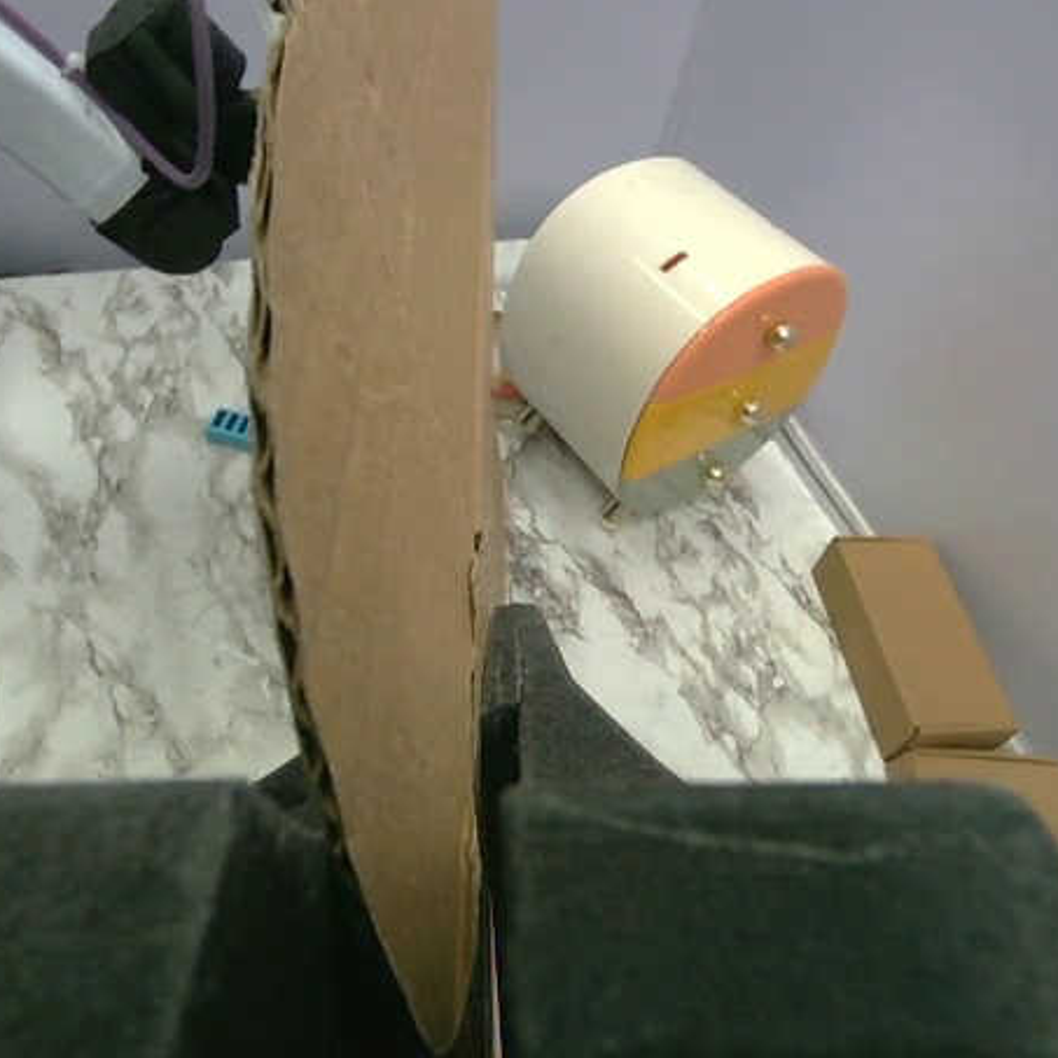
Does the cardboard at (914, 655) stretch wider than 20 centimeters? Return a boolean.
false
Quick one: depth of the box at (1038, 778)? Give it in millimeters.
It's about 683 millimeters away.
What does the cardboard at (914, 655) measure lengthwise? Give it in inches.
It measures roughly 7.2 inches.
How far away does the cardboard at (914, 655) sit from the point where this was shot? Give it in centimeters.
71.6 centimeters from the camera.
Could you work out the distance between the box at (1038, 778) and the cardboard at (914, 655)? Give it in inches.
Roughly 4.9 inches.
